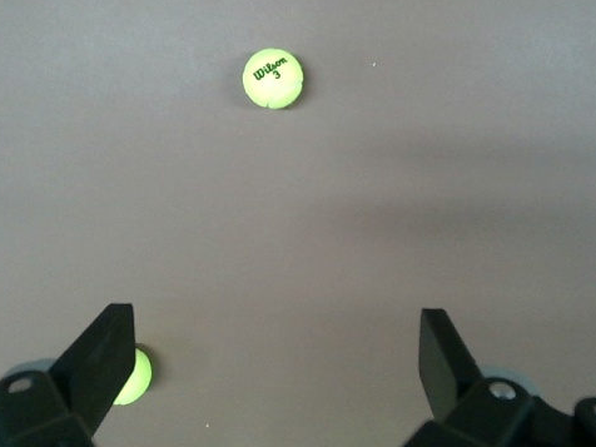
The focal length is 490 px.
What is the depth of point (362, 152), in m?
0.610
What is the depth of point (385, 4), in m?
0.585
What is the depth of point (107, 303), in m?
0.636
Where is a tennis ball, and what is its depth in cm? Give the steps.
Position in the image: (272, 74)
Opposite edges: (243, 78), (302, 78)
Apparent size = 302 - 243 = 59 px
Actual size ≈ 6.6 cm
Depth = focal length * actual size / apparent size = 490 * 6.6 / 59 = 54.8 cm
